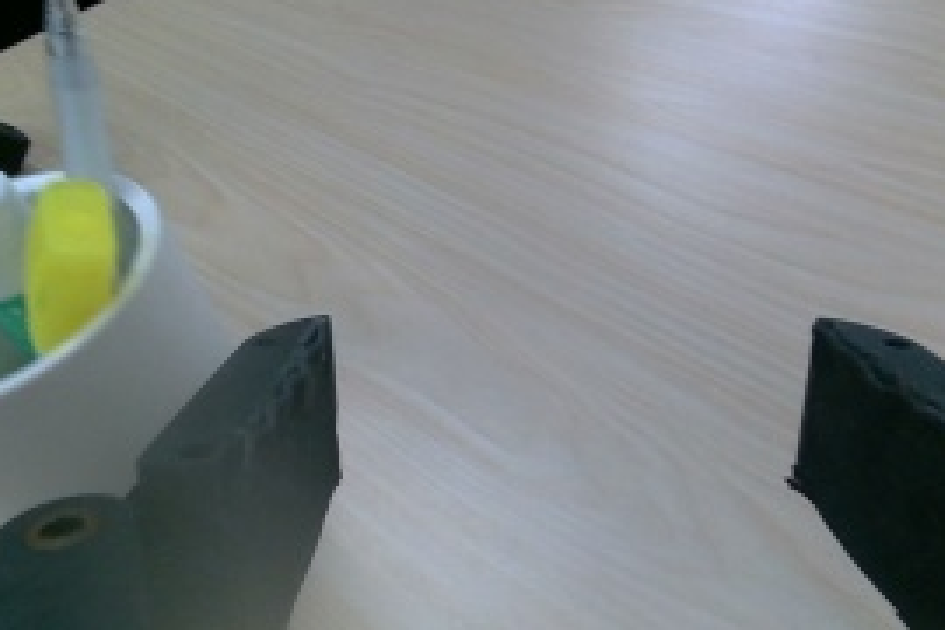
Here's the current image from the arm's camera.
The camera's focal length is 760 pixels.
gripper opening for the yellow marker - 0.02 meters
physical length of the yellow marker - 0.03 meters
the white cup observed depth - 0.16 meters
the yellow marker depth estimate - 0.16 meters
